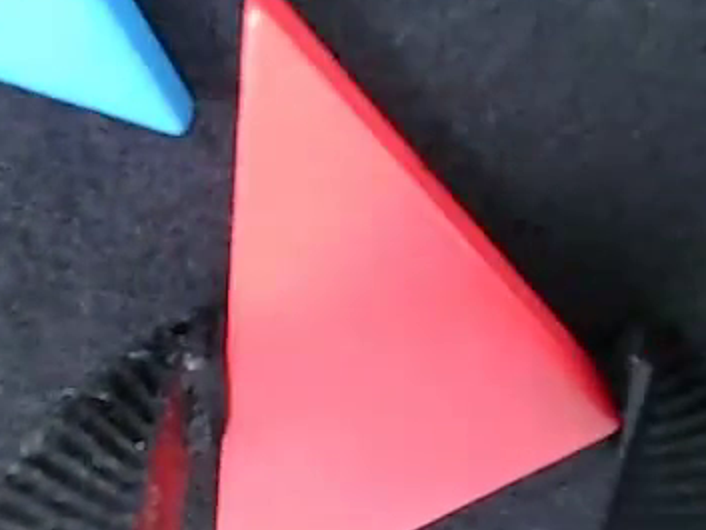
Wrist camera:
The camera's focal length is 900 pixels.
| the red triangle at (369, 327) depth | 11.0 cm |
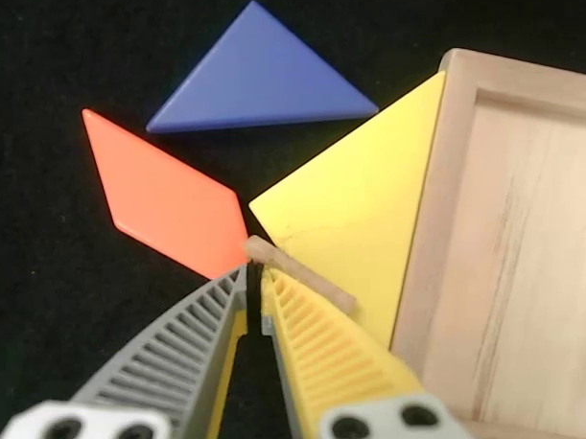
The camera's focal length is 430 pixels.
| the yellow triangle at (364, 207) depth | 13.8 cm |
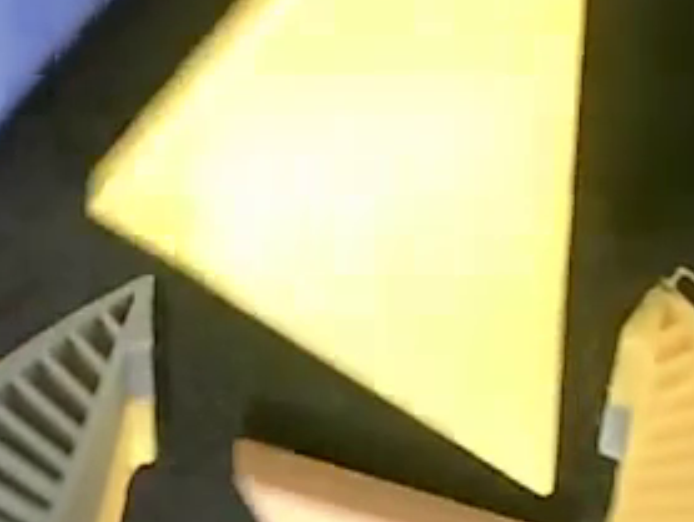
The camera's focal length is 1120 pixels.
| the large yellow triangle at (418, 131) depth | 11.7 cm |
